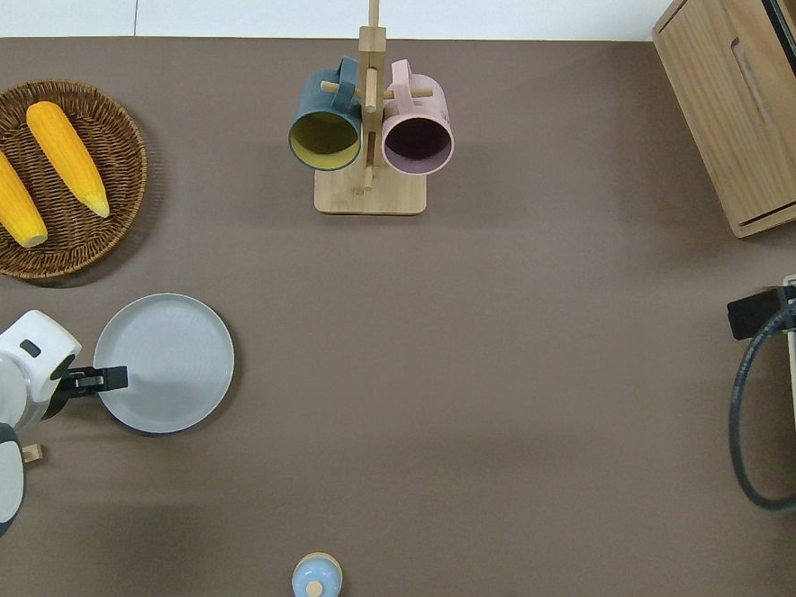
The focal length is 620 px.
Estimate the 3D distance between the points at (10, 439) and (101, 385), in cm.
16.5
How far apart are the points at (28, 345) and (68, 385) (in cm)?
9.3
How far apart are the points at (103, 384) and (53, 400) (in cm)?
5.9
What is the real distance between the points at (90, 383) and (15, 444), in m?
0.161
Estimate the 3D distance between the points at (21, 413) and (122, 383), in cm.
16.1
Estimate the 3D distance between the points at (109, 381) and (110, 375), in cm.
0.6
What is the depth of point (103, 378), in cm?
72.6
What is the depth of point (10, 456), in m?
0.556
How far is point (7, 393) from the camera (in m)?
0.586
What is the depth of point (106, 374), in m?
0.734
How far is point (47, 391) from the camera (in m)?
0.637
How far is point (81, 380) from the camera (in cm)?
72.7
